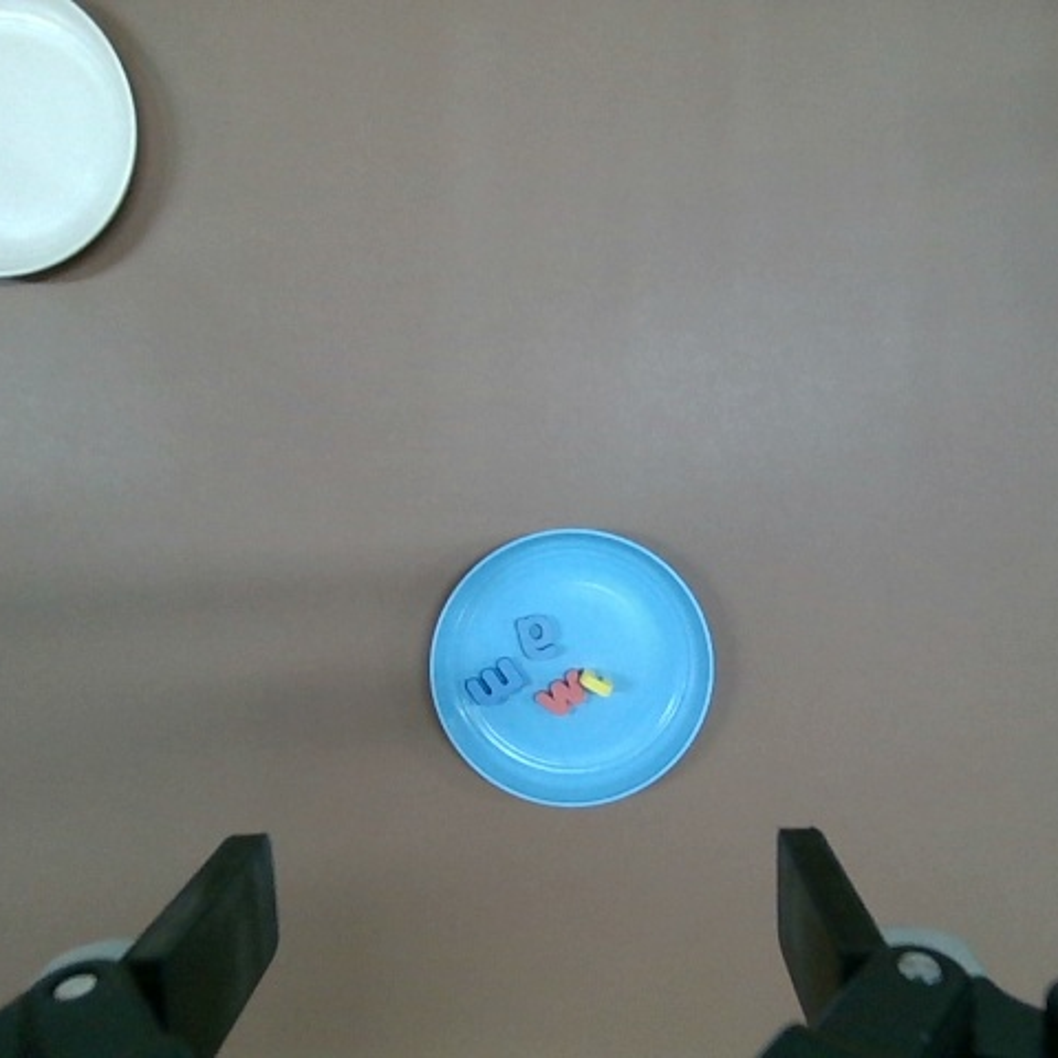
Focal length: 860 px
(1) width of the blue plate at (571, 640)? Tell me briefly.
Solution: The true width of the blue plate at (571, 640) is 7.8 inches.
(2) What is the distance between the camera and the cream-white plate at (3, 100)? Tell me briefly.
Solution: The cream-white plate at (3, 100) appears at a camera distance of 22.8 inches.
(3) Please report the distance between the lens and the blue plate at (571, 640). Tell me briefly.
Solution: From the viewpoint of this photo, the blue plate at (571, 640) is 24.1 inches away.
